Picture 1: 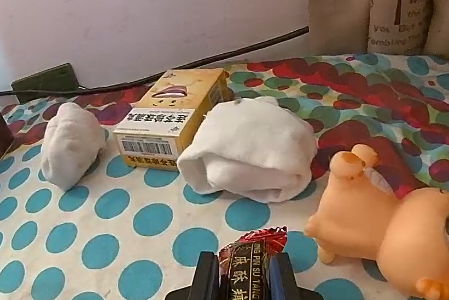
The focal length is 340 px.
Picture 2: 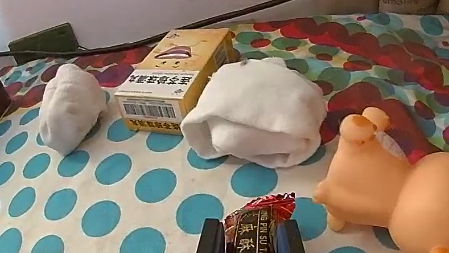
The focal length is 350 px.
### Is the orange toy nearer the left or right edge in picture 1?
right

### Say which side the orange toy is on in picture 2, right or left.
right

